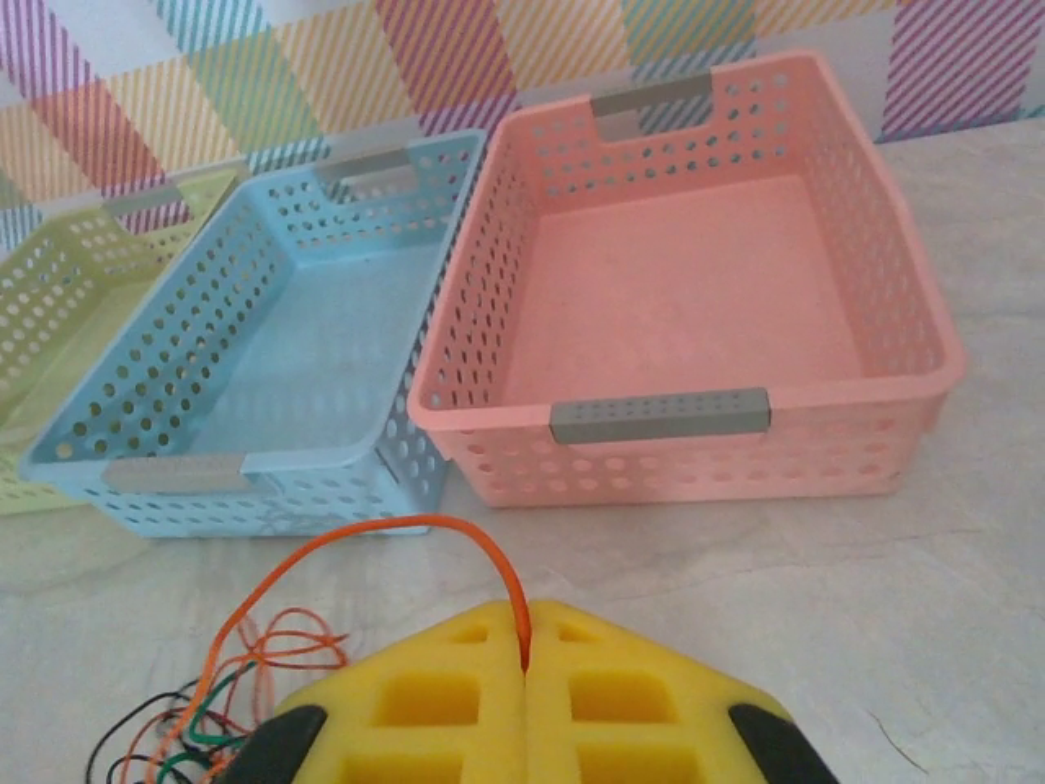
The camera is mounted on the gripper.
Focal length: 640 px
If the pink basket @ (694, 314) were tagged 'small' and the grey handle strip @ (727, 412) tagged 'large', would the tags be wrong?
yes
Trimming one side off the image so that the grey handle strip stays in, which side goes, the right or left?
left
